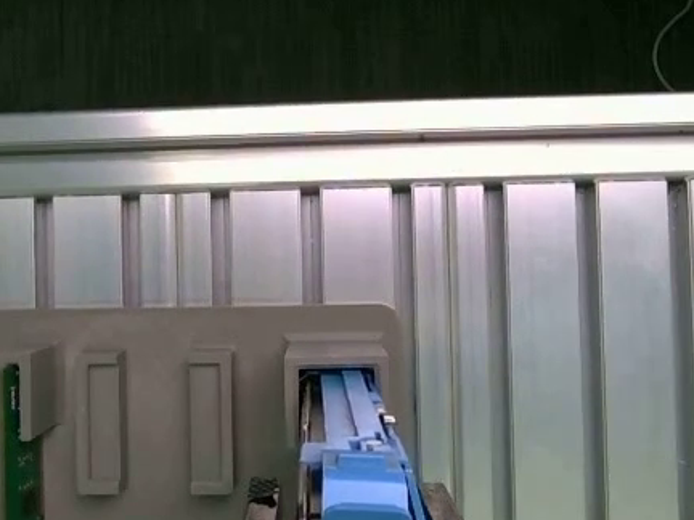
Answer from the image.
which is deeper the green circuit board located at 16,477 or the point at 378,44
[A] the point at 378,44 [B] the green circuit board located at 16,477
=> A
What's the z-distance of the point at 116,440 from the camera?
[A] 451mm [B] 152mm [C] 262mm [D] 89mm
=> C
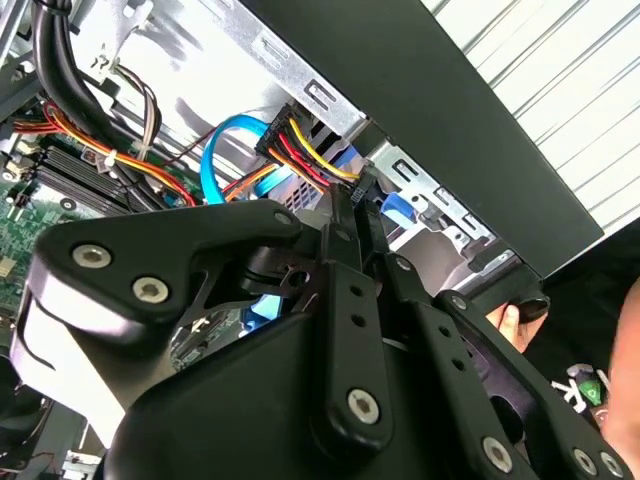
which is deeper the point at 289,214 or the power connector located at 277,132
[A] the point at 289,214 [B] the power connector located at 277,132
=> B
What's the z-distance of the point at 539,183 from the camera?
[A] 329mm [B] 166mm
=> B
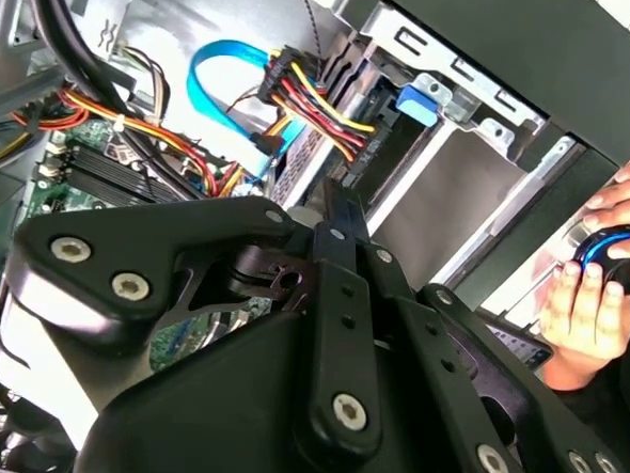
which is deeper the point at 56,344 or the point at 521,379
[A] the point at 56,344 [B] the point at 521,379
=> B
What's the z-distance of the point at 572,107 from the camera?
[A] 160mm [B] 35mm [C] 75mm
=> A
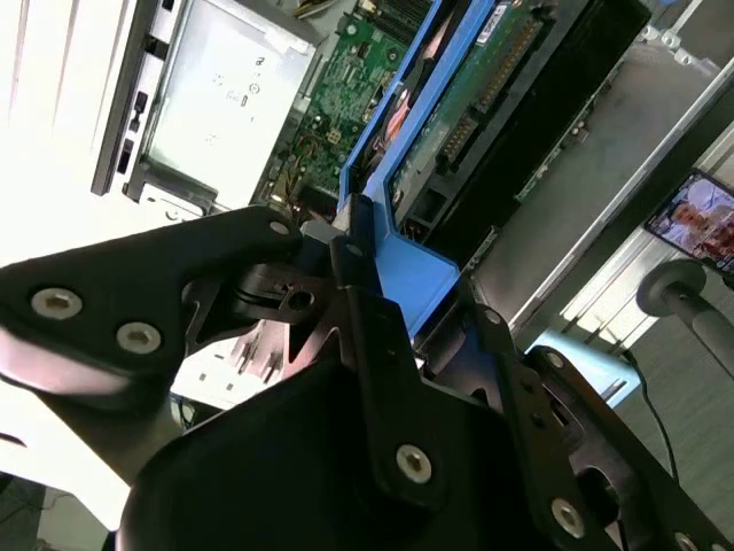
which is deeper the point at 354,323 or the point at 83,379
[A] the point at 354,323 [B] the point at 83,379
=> A
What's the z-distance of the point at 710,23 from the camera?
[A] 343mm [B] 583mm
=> A
